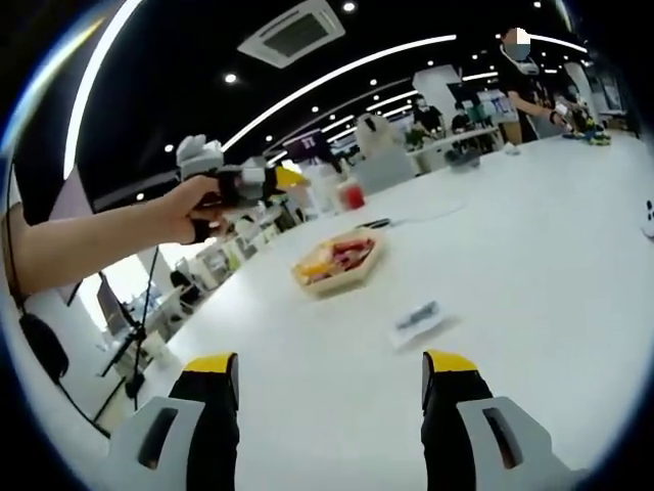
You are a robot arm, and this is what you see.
Distance from camera to the container at (342, 278): does it exceed 2ft?
(A) Yes (B) No
B

Of the two, the single wrapped snack at (416, 320) and the spot at (381, 97), which is closest to the camera?
(A) the spot at (381, 97) (B) the single wrapped snack at (416, 320)
B

Which is more close to camera, the spot at (388, 106) or the spot at (454, 92)?
(A) the spot at (388, 106) (B) the spot at (454, 92)
B

Would the spot at (473, 300) be more than 0.5ft from the camera in this shot?
(A) Yes (B) No
A

